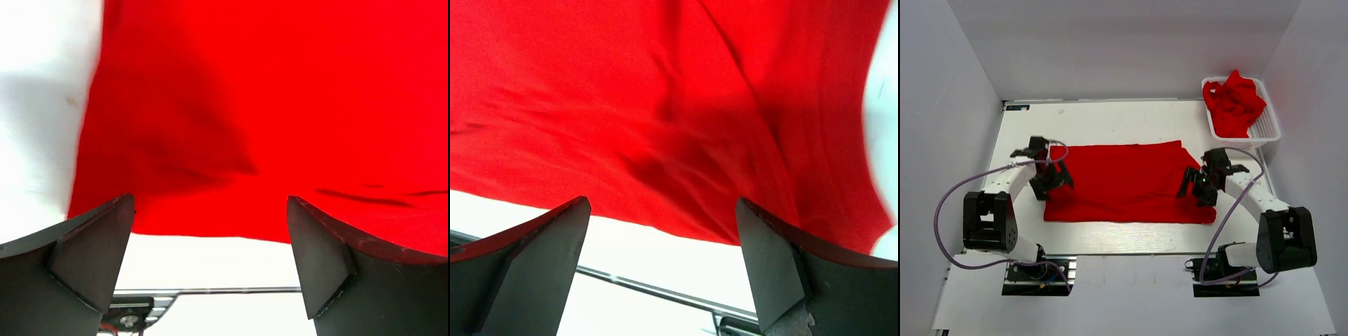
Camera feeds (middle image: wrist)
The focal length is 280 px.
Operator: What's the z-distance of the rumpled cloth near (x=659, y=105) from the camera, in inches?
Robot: ~6.3 inches
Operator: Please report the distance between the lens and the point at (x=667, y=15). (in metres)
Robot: ~0.127 metres
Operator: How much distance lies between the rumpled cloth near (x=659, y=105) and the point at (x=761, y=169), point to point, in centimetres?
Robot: ~6.9 centimetres
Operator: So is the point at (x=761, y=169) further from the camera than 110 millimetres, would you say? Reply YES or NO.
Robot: YES
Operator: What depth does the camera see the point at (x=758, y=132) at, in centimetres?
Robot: ~14.6 centimetres
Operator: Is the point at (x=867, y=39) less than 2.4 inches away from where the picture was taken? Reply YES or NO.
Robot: NO
